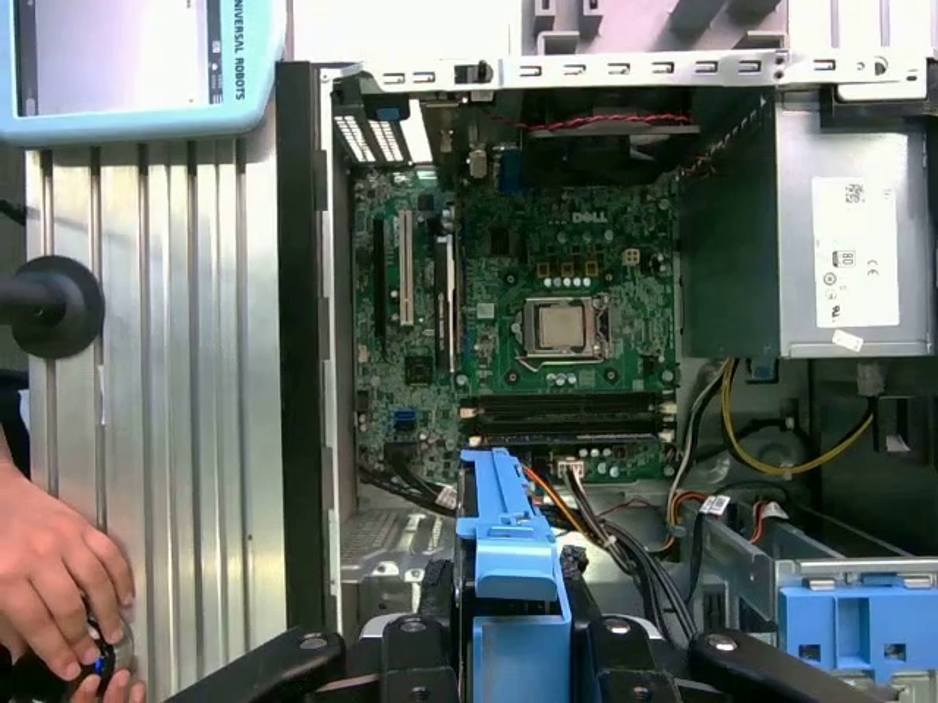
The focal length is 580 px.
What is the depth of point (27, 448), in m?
0.497
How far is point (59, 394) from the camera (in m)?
0.469
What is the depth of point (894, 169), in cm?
29.9
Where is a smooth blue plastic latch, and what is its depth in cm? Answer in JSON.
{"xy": [516, 549], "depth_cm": 13.8}
